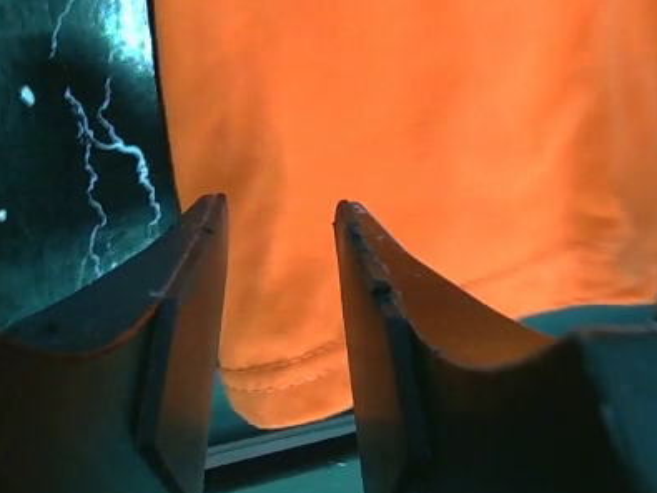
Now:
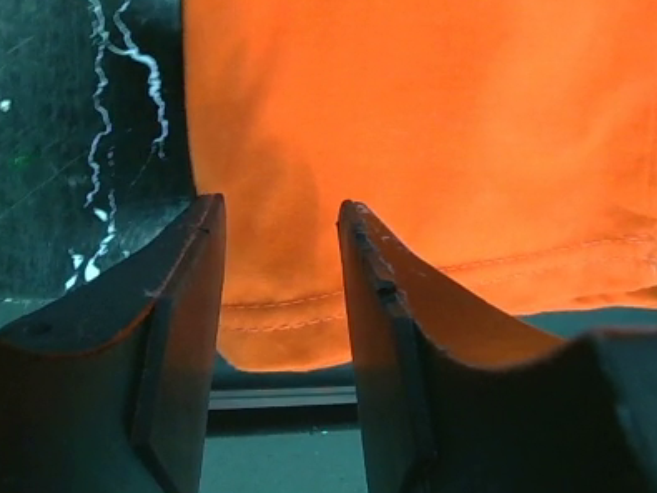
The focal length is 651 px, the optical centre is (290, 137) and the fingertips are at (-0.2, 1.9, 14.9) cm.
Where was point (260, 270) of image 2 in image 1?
[268, 332]
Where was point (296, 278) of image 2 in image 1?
[304, 335]
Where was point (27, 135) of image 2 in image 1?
[27, 241]
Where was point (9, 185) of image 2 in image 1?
[15, 291]
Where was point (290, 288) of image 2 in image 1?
[299, 345]
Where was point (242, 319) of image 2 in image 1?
[258, 380]
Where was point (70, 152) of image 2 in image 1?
[70, 249]
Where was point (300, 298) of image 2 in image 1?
[309, 352]
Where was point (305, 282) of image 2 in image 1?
[312, 336]
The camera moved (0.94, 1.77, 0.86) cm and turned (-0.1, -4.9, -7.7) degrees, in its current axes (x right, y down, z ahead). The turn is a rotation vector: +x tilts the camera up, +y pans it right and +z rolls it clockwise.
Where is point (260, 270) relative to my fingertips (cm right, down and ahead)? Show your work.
Match in image 1: (268, 332)
Lens distortion: small
Without the rotation = (268, 332) rotated by (0.1, 4.9, 7.7) degrees = (298, 330)
Disparity in y = 330 - 270 = 60 px
Pixels from centre = 330 - 137 = 193 px
Depth = (focal length * move down - pixels from centre * move ahead) / disparity = (651 * 1.77 - 193 * 0.86) / 60 = (1152.27 - 165.98) / 60 = 986.29 / 60 = 16.4 cm
Right of the camera = (x - centre x) * depth / focal length = (260 - 290) * 16.4 / 651 = -0.8 cm
Down from the camera = (y - centre y) * depth / focal length = (270 - 137) * 16.4 / 651 = 3.4 cm
From the fingertips = (right, down, depth) - fingertips = (-0.8, 3.4, 16.4) - (-0.2, 1.9, 14.9) = (-0.6, 1.5, 1.5) cm
Would the fingertips close on that exact spot? no
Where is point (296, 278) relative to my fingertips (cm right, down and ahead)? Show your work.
Match in image 1: (304, 335)
Lens distortion: small
Without the rotation = (304, 335) rotated by (0.1, 4.9, 7.7) degrees = (333, 338)
Disparity in y = 338 - 278 = 60 px
Pixels from centre = 338 - 137 = 201 px
Depth = (focal length * move down - pixels from centre * move ahead) / disparity = (651 * 1.77 - 201 * 0.86) / 60 = (1152.27 - 172.86) / 60 = 979.41 / 60 = 16.3 cm
Right of the camera = (x - centre x) * depth / focal length = (296 - 290) * 16.3 / 651 = 0.2 cm
Down from the camera = (y - centre y) * depth / focal length = (278 - 137) * 16.3 / 651 = 3.5 cm
From the fingertips = (right, down, depth) - fingertips = (0.2, 3.5, 16.3) - (-0.2, 1.9, 14.9) = (0.4, 1.6, 1.4) cm
Would the fingertips close on that exact spot? no
